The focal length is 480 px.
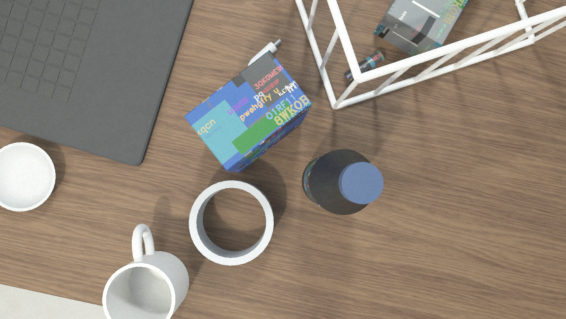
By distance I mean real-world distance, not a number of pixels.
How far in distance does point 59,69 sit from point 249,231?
0.953 feet

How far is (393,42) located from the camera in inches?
22.64

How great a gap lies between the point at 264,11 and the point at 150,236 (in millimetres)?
296

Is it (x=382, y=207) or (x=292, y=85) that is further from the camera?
(x=382, y=207)

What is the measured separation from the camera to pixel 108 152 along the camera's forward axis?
560 millimetres

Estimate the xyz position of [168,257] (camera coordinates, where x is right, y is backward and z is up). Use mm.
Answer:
(-129, -546, -111)

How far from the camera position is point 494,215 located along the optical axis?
1.896ft

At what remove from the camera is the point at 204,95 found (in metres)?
0.577

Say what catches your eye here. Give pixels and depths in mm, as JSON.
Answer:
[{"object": "mug", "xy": [146, 283], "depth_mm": 563}, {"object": "bottle", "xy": [342, 181], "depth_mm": 344}, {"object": "bowl", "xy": [24, 176], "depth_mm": 565}, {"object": "box", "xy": [250, 113], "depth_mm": 415}]

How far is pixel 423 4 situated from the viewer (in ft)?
1.679

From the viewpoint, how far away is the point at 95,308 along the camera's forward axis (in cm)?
118.3

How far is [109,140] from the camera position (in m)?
0.560

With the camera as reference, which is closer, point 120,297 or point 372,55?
point 120,297

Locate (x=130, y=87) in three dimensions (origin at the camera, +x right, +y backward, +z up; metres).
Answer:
(-0.178, -0.563, 0.084)

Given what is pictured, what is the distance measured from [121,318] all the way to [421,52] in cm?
44.0

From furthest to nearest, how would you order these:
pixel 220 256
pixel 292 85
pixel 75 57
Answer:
pixel 75 57
pixel 220 256
pixel 292 85

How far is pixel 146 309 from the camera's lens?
562 mm

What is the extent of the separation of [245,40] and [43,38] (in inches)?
9.23
